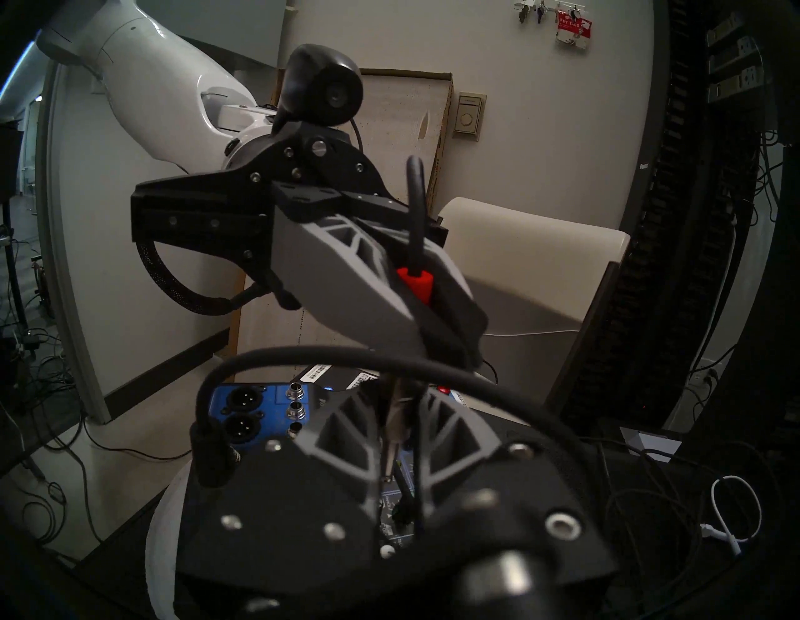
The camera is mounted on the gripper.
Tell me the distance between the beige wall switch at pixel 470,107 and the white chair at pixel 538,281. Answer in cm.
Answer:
60.0 centimetres
